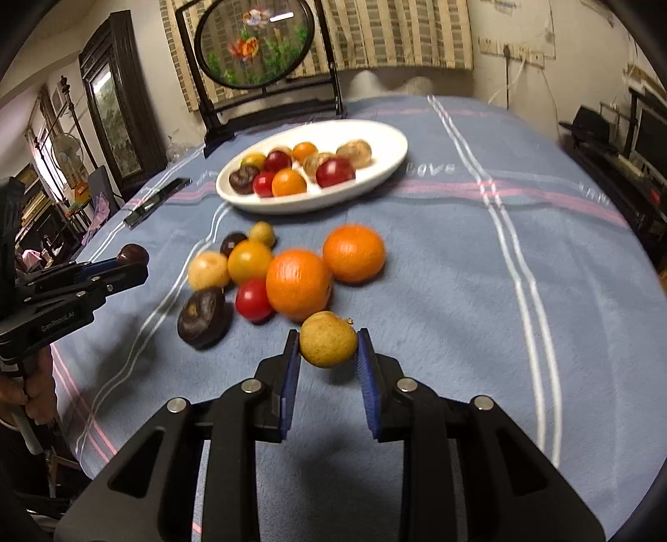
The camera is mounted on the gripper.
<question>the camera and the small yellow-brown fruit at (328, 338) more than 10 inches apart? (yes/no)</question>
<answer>No</answer>
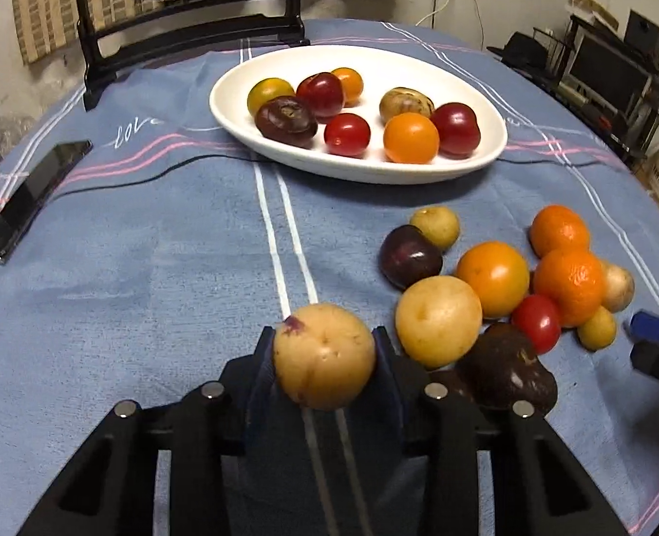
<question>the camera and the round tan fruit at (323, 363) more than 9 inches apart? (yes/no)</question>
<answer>No</answer>
